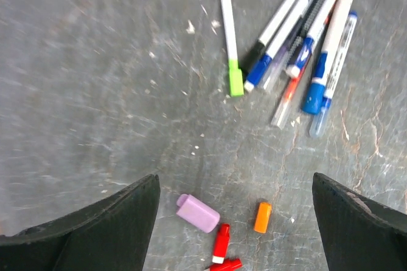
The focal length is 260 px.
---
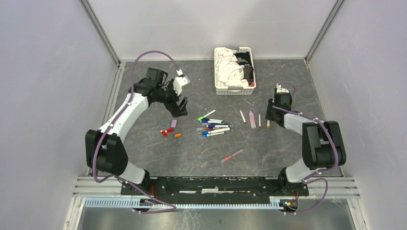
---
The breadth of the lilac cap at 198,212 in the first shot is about 0.024m.
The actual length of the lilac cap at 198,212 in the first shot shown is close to 0.048m.
